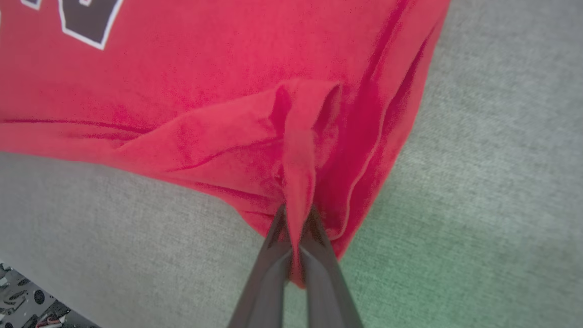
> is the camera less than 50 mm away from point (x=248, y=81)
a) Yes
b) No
b
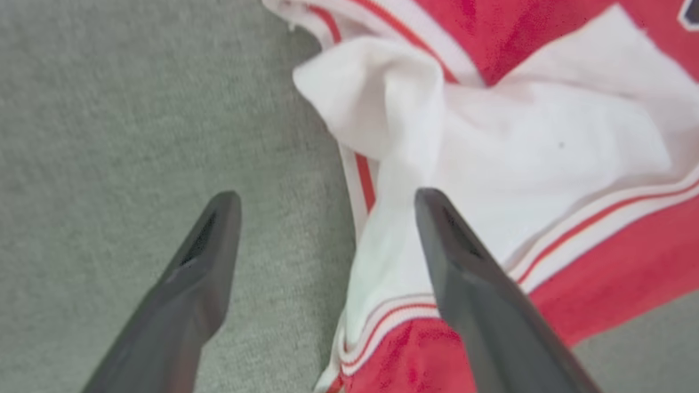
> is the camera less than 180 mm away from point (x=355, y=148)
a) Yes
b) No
a
